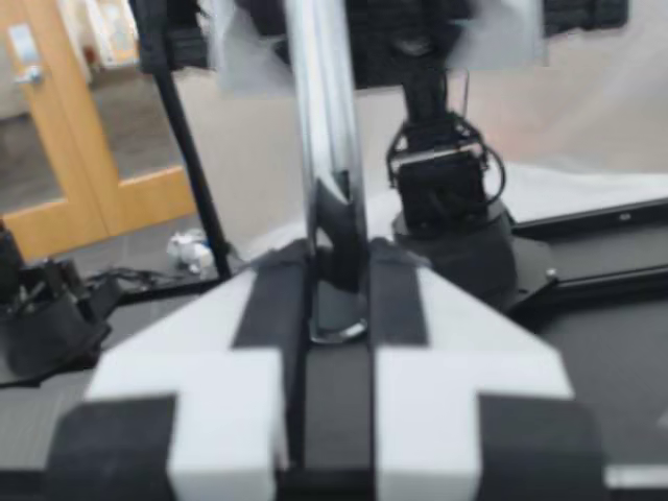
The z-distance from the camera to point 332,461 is 21 in.
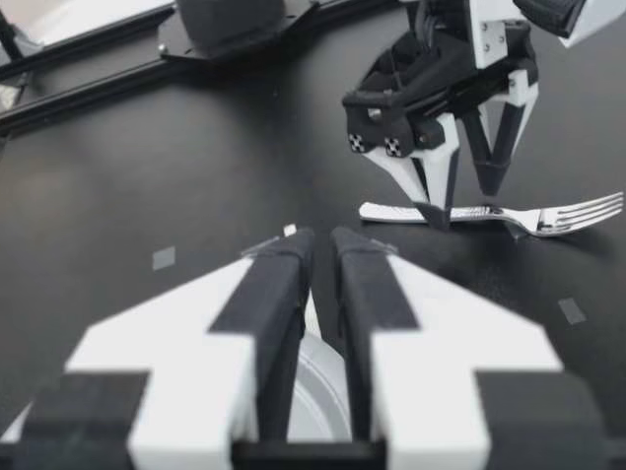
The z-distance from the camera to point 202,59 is 29 in.
